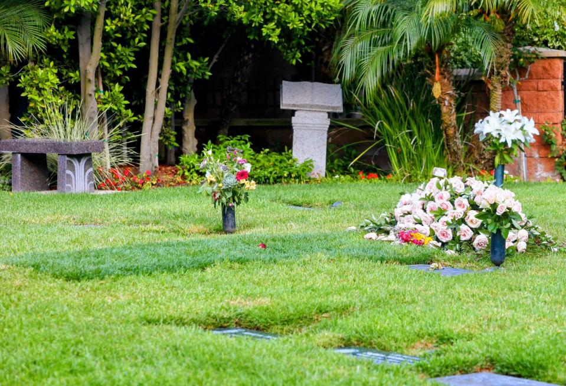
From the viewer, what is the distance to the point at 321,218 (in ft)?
50.2

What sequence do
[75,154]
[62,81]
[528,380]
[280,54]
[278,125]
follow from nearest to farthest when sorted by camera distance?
[528,380] → [75,154] → [62,81] → [278,125] → [280,54]

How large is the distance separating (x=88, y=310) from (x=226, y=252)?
3.04 m

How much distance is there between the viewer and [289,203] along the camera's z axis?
1798 centimetres

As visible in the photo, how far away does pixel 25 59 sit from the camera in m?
23.4

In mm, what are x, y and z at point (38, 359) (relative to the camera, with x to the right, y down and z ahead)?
(-1034, 706, 6425)

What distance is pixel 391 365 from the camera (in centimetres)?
657

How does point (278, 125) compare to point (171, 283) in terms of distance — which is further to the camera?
point (278, 125)

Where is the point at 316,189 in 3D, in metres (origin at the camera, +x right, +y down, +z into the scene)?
(0.45, -0.04, 20.16)

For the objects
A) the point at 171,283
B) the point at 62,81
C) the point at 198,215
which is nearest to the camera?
the point at 171,283

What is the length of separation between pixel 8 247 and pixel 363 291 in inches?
134

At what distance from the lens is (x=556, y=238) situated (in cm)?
1255

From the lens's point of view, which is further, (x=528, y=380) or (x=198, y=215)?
(x=198, y=215)

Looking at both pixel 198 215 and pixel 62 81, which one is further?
pixel 62 81

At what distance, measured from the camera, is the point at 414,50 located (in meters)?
21.2

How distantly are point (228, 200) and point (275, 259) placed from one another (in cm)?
279

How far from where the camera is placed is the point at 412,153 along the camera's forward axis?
23748 millimetres

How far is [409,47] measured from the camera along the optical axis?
20880 millimetres

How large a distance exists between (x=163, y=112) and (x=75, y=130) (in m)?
2.11

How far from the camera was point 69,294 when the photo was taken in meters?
8.69

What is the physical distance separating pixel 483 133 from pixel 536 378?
596 centimetres

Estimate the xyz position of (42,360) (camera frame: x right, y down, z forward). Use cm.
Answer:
(-101, 71, 641)

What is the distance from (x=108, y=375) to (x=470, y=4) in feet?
52.5
